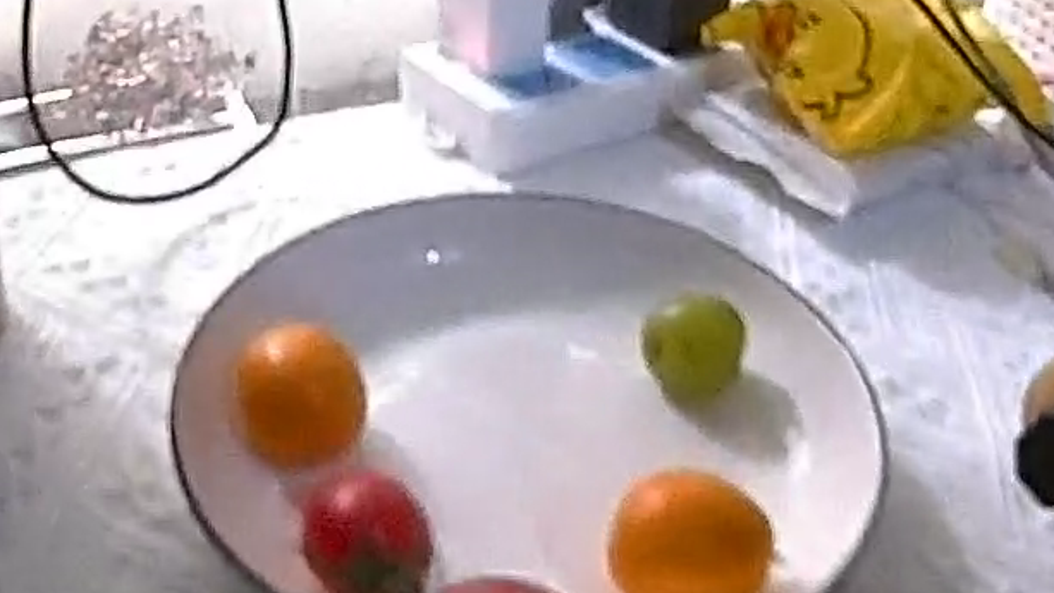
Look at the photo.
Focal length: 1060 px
Input: If a hook dragged the green fruit at <693, 348> horizontally until it reached the nearer side edge of the picture, would it move right or left?
Options: left | right
Output: right
Input: If the green fruit at <693, 348> were dragged vertically to the bottom of the photo, would the bottom-right quarter contain it?
Options: no | yes
Output: yes
